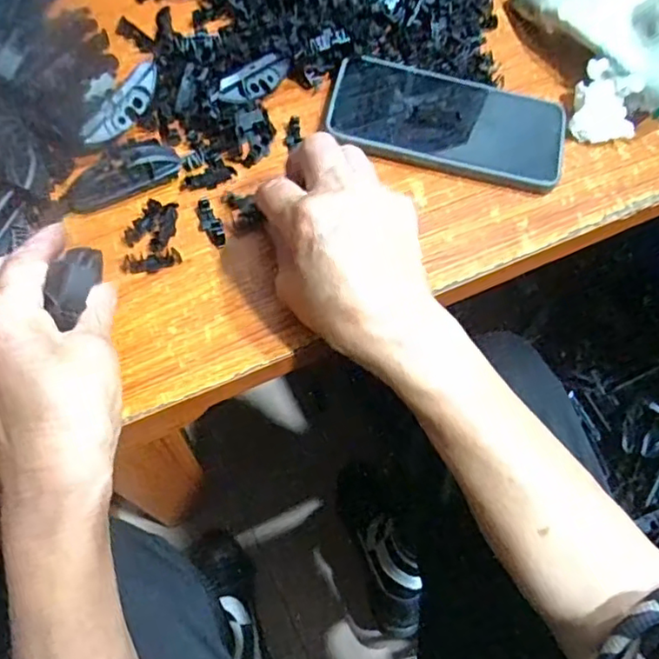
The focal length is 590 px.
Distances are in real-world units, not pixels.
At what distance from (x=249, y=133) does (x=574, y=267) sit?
532 millimetres

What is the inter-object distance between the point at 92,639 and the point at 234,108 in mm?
332

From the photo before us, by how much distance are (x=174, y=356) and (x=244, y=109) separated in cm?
18.2

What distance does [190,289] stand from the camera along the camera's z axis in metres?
0.370

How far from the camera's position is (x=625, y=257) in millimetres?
772

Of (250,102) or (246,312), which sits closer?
(246,312)

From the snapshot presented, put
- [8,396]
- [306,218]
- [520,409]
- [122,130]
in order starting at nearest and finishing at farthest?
[8,396]
[306,218]
[520,409]
[122,130]

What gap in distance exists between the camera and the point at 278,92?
1.475 feet

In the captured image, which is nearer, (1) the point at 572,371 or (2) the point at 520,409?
(2) the point at 520,409

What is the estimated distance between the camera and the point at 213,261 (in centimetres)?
37.8

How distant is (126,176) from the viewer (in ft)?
1.267

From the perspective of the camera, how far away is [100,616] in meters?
0.264

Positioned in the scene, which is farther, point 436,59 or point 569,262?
point 569,262

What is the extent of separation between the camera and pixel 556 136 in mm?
432

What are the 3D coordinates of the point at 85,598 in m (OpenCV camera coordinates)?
(-0.110, 0.121, 0.258)

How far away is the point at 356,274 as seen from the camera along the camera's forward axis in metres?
0.311

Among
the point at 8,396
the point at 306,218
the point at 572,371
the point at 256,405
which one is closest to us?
the point at 8,396

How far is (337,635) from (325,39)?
29.94 inches

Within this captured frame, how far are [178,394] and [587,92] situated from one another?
35.5 centimetres

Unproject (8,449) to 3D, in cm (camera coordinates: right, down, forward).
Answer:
(-14.4, 5.4, 26.1)

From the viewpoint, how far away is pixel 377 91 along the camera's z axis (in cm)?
43.3

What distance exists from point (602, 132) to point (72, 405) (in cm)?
40.1

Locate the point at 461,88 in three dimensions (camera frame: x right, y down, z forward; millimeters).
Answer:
(92, -168, 431)
